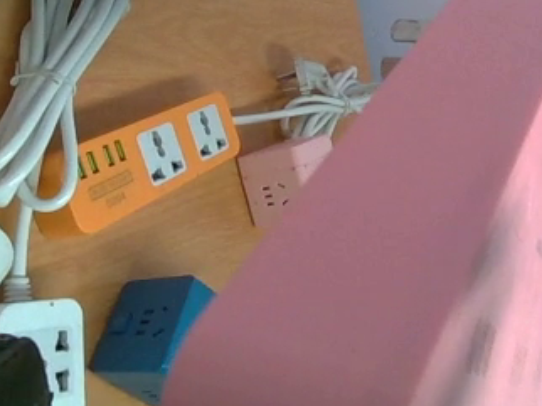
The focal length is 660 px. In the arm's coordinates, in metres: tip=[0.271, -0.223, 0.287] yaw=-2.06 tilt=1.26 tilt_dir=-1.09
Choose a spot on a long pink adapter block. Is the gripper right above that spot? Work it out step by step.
Long pink adapter block: at (356, 393)
Going straight down, the gripper lands: left of the picture
Offset right in the picture ≈ -0.021 m (measured in the arm's xy plane; from this camera angle, the point appears right of the landing spot)
Offset up in the picture ≈ -0.005 m
Picture right, in the arm's axes = (cos(yaw), sin(yaw)) = (cos(-2.06), sin(-2.06)) = (-0.470, -0.883)
Picture up, in the arm's axes = (-sin(yaw), cos(yaw)) = (0.883, -0.470)
Move = offset right * picture right + offset up * picture up = -0.021 * (-0.470, -0.883) + (-0.005) * (0.883, -0.470) = (0.005, 0.021) m
New position = tip + move = (0.271, -0.223) + (0.005, 0.021) = (0.276, -0.202) m
Length of the move = sqrt(0.005^2 + 0.021^2) = 0.022 m
Lined up (within 0.02 m)? 0.022 >= 0.02, so no
